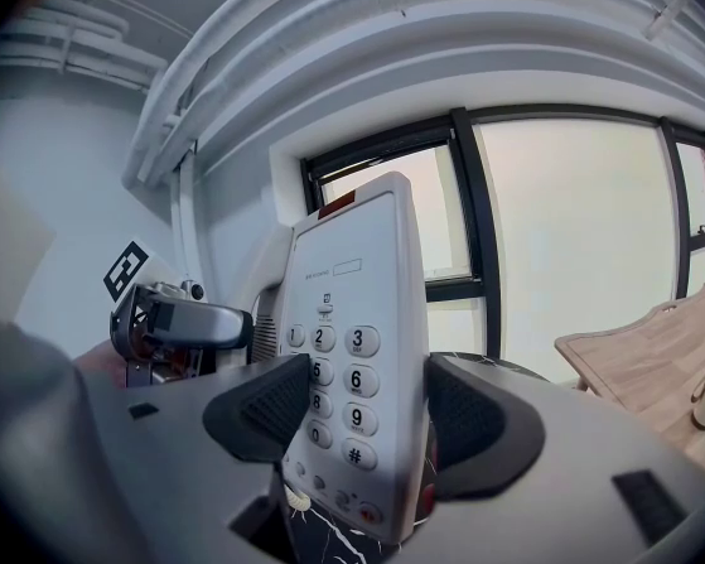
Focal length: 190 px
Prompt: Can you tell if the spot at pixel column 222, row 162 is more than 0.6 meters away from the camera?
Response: yes

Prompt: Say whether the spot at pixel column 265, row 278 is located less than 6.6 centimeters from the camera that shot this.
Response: no

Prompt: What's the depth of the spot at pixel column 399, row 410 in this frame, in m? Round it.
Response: around 0.07 meters

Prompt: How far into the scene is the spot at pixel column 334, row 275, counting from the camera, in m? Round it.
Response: around 0.10 meters

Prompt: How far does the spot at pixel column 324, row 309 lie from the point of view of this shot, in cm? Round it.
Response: around 10 centimeters

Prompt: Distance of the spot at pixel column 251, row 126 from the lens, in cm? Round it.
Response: around 84 centimeters

